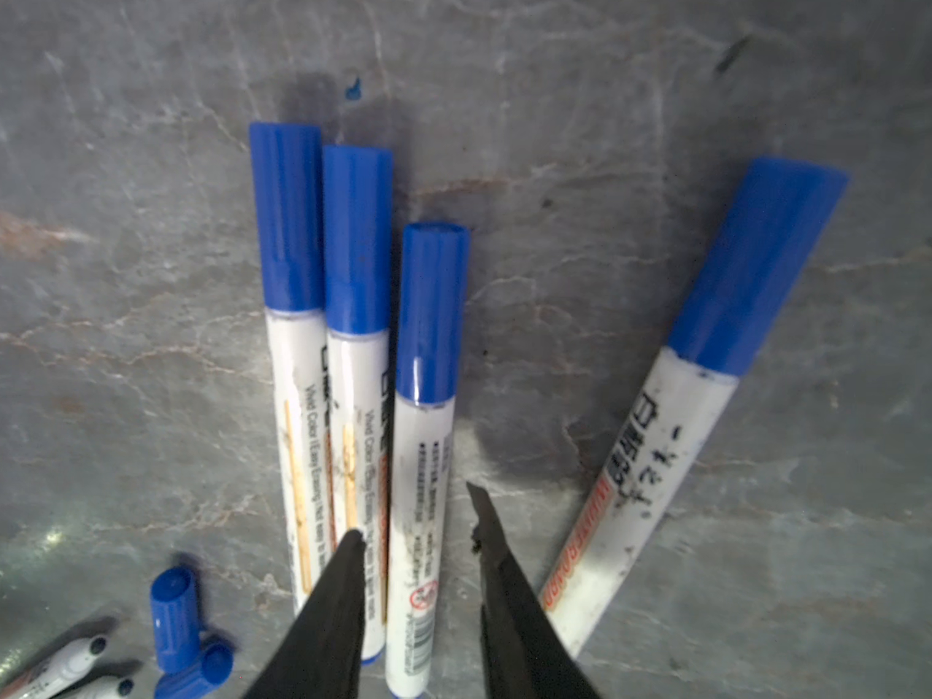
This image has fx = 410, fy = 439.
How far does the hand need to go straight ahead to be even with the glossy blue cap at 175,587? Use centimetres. Approximately 2.5 cm
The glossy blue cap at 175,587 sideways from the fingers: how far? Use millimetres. 81 mm left
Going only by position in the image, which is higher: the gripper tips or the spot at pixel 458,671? The gripper tips
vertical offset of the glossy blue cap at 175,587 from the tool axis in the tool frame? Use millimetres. 50 mm down
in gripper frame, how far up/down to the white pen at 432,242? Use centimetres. 6.5 cm up
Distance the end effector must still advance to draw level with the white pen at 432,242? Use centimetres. Approximately 1.1 cm
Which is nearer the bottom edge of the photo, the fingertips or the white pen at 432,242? The fingertips
